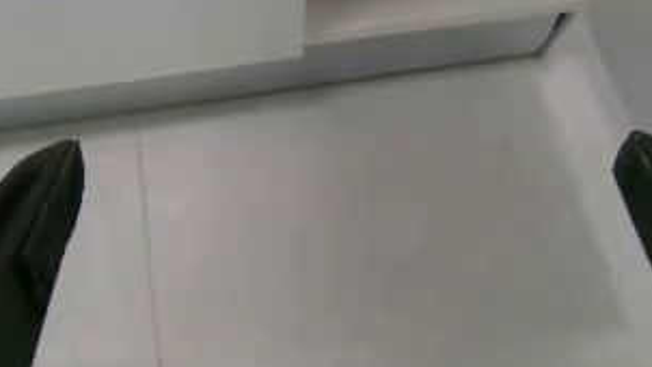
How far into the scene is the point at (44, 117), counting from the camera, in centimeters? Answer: 87.7 centimetres
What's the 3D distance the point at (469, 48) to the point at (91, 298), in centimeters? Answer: 58.0 centimetres
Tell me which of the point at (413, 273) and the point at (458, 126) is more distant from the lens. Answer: the point at (458, 126)
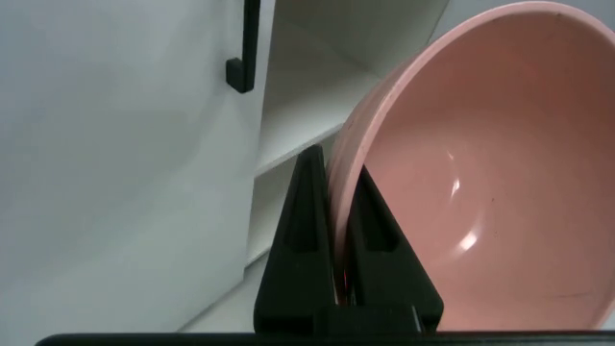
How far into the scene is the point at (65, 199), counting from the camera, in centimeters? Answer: 19.7 centimetres
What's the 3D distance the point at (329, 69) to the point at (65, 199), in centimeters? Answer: 53.8 centimetres
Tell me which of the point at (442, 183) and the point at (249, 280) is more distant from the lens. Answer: the point at (249, 280)
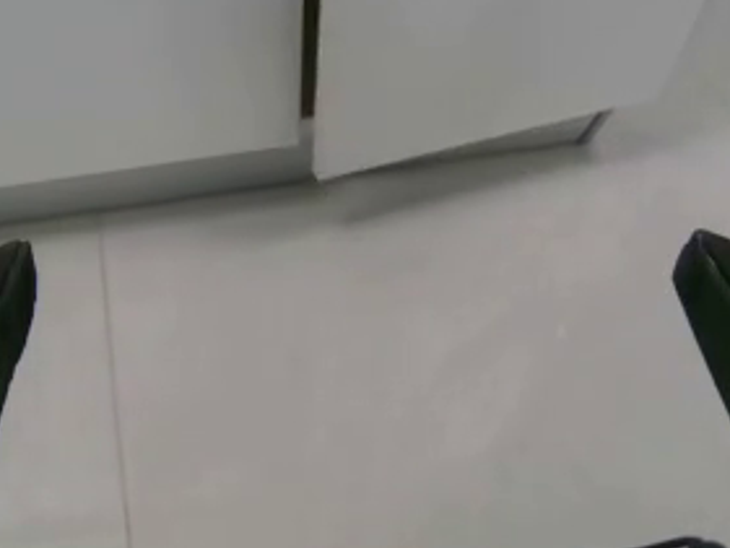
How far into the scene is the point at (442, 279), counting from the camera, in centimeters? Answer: 88.3 centimetres
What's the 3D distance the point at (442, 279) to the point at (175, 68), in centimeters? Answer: 33.7 centimetres
